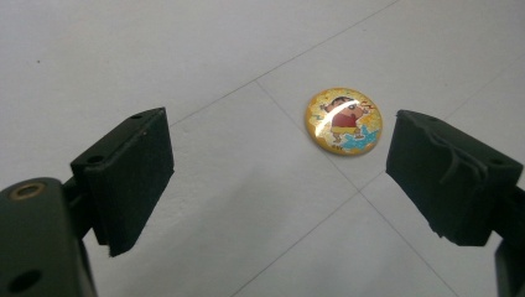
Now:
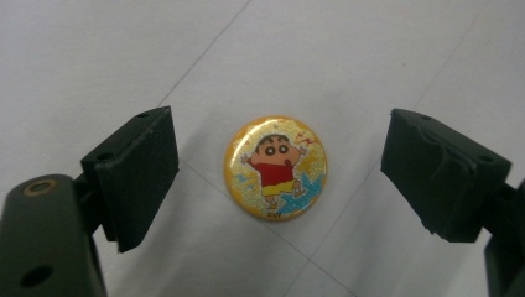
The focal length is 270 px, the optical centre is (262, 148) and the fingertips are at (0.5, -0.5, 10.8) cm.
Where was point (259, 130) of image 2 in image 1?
[335, 92]
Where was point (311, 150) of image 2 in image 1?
[371, 112]
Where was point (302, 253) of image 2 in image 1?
[353, 184]
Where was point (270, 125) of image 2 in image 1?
[344, 91]
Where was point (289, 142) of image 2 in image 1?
[356, 104]
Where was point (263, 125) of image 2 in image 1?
[338, 90]
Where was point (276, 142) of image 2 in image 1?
[347, 102]
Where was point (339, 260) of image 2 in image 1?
[385, 199]
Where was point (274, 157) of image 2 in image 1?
[344, 110]
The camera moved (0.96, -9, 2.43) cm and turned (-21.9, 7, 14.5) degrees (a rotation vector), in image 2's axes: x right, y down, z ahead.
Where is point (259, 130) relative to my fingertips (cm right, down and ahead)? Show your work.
Same point in image 1: (335, 92)
Lens distortion: small
Without the rotation = (335, 92) rotated by (21.9, -7, -14.5) degrees = (277, -44)
Disparity in y = -44 − 130 = -174 px
Pixels from centre = -44 − 148 = -192 px
Depth = (focal length × move down − pixels from centre × move ahead) / disparity = (270 × (-9) − (-192) × 2.43) / (-174) = (-2430 − (-466.56)) / (-174) = -1963.44 / (-174) = 11.3 cm
Right of the camera = (x − centre x) × depth / focal length = (259 − 262) × 11.3 / 270 = -0.1 cm
Down from the camera = (y − centre y) × depth / focal length = (130 − 148) × 11.3 / 270 = -0.8 cm
Offset = (right, down, depth) − fingertips = (-0.1, -0.8, 11.3) − (0.5, -0.5, 10.8) = (-0.6, -0.3, 0.5) cm
If I closed now, would that point be between the fingertips? maybe
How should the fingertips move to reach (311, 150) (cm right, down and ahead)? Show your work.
Same point in image 1: (371, 112)
Lens distortion: small
Without the rotation = (371, 112) rotated by (21.9, -7, -14.5) degrees = (320, -26)
Disparity in y = -26 − 150 = -176 px
Pixels from centre = -26 − 148 = -174 px
Depth = (focal length × move down − pixels from centre × move ahead) / disparity = (270 × (-9) − (-174) × 2.43) / (-176) = (-2430 − (-422.82)) / (-176) = -2007.18 / (-176) = 11.4 cm
Right of the camera = (x − centre x) × depth / focal length = (311 − 262) × 11.4 / 270 = 2.1 cm
Down from the camera = (y − centre y) × depth / focal length = (150 − 148) × 11.4 / 270 = 0.1 cm
Offset = (right, down, depth) − fingertips = (2.1, 0.1, 11.4) − (0.5, -0.5, 10.8) = (1.6, 0.6, 0.6) cm
If I closed now, would that point be between the fingertips? yes
